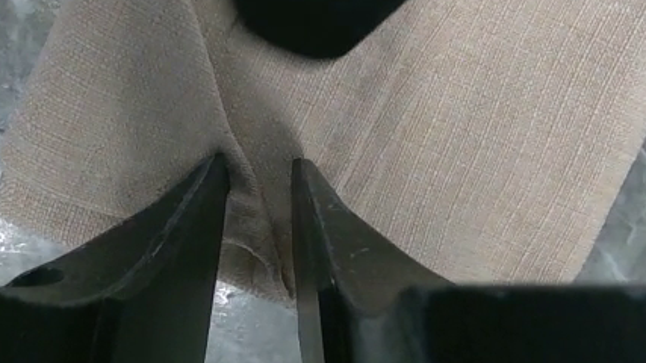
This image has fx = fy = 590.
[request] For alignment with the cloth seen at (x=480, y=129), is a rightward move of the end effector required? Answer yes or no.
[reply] Yes
